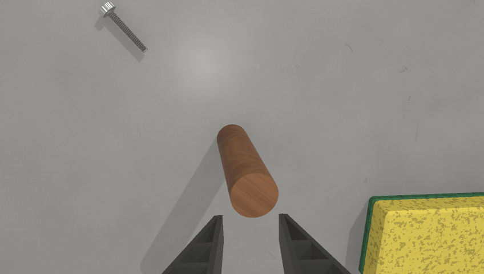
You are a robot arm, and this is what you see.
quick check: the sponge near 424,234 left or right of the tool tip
right

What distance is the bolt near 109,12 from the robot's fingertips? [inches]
5.4 inches

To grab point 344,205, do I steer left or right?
right

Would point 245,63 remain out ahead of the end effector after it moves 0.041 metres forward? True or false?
true

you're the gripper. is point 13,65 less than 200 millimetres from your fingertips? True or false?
true

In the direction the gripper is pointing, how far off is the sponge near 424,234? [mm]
81 millimetres

